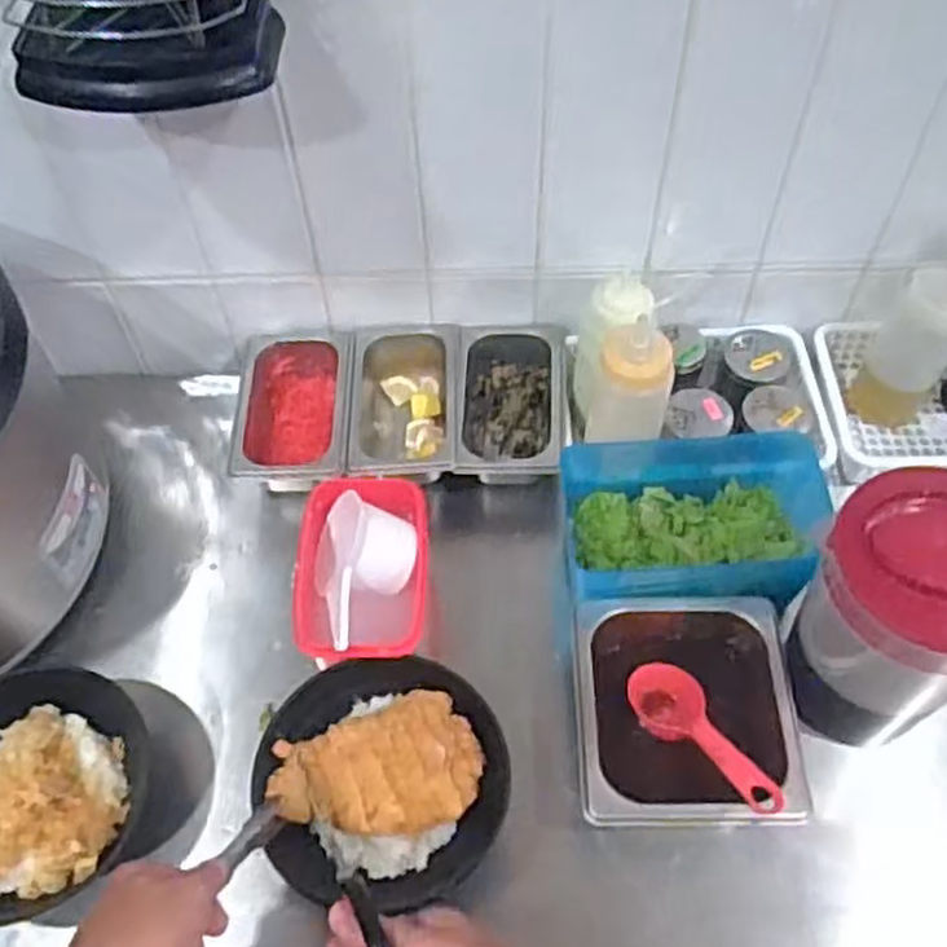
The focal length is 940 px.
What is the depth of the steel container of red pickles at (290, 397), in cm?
90.2
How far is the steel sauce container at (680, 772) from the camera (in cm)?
72.8
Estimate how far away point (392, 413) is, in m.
0.870
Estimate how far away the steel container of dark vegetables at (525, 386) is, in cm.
90.6
